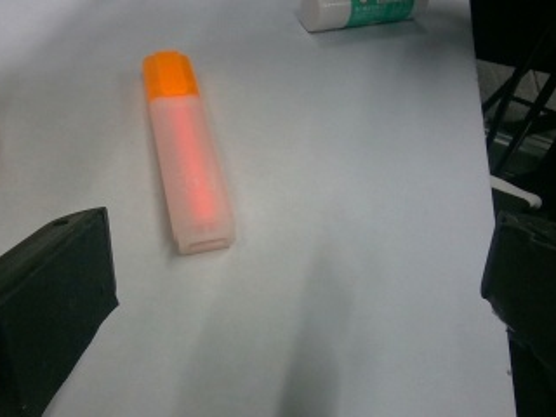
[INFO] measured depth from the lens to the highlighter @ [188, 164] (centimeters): 16.3
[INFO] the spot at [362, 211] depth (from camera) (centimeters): 18.7
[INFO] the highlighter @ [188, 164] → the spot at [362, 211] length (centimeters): 8.6
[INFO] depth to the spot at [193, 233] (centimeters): 15.1
